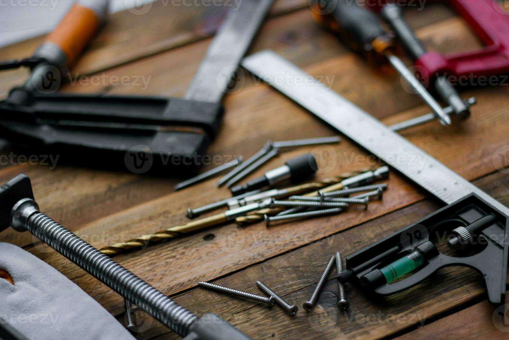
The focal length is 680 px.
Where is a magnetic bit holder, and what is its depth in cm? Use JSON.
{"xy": [282, 173], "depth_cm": 47.9}
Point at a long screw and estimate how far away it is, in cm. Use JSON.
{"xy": [103, 267], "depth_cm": 38.7}
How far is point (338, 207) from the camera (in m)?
0.460
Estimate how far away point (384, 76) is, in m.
0.552
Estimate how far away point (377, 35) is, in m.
0.542
